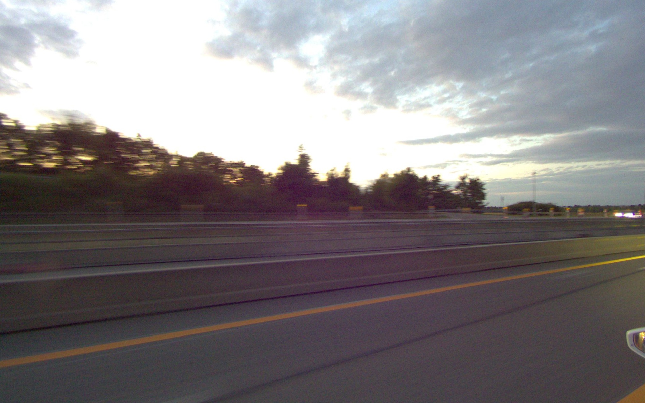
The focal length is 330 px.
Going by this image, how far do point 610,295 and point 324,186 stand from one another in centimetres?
3895

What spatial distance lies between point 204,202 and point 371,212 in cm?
1791

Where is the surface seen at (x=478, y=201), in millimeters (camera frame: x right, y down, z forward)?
(29895, -478, 64263)

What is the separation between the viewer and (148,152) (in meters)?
45.4

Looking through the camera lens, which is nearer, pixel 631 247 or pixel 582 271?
pixel 582 271

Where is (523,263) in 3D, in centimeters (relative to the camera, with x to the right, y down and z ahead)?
(496, 144, 827)

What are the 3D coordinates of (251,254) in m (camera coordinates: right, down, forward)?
(-2.05, 1.36, 9.17)

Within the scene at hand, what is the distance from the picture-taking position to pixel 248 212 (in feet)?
98.6

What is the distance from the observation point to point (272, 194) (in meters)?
36.3

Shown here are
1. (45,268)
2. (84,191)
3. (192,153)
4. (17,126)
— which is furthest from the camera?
(192,153)

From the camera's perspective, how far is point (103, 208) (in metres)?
26.4

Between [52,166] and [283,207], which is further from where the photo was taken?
[52,166]

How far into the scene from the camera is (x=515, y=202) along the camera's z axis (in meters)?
64.8

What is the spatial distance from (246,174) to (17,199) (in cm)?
3403

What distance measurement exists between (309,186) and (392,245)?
29153 millimetres

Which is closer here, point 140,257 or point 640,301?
point 640,301

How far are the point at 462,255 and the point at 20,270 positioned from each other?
9251mm

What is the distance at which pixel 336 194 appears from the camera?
138 ft

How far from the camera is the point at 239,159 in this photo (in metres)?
58.0

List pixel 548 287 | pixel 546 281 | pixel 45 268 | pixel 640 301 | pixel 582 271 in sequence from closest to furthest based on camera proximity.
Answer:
pixel 640 301 < pixel 548 287 < pixel 546 281 < pixel 45 268 < pixel 582 271

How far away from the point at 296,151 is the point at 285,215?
1431cm

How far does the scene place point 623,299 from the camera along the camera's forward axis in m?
5.38

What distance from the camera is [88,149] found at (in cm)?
3945
